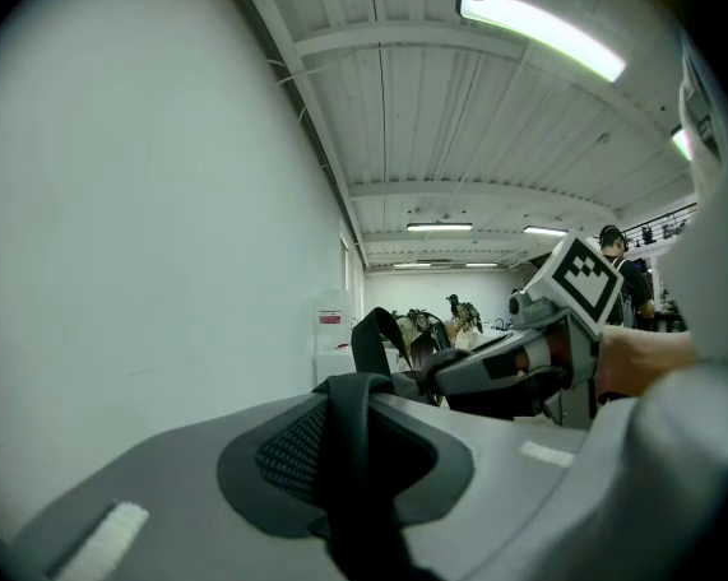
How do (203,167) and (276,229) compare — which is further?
(276,229)

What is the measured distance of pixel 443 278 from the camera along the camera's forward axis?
5.399m

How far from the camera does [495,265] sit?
209.18 inches

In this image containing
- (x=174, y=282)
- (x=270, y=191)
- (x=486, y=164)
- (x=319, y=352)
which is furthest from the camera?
(x=486, y=164)

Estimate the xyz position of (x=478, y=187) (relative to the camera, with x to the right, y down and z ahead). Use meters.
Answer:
(1.694, -1.513, 2.467)

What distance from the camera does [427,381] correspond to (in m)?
0.157

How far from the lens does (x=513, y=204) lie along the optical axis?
114.12 inches

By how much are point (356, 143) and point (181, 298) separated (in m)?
2.230

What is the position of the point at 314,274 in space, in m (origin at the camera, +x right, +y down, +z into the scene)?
(-0.421, -0.139, 1.594)

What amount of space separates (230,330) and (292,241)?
76.9cm

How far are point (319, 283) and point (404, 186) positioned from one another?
189.8 cm

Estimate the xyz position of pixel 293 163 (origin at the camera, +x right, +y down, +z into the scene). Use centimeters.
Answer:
(-50.3, -95.6, 124.0)

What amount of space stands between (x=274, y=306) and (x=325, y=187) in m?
1.763

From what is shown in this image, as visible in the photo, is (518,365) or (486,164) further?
(486,164)

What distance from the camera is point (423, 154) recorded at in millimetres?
2026

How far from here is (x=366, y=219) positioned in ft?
12.129

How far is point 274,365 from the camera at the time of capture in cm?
88.0

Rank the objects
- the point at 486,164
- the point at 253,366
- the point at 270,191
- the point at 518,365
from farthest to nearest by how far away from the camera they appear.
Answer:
1. the point at 486,164
2. the point at 270,191
3. the point at 253,366
4. the point at 518,365

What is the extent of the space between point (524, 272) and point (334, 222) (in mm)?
6353

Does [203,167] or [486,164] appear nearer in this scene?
[203,167]

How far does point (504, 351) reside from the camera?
0.116 metres

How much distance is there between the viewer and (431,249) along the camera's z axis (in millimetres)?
4884

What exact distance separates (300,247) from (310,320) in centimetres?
55.9
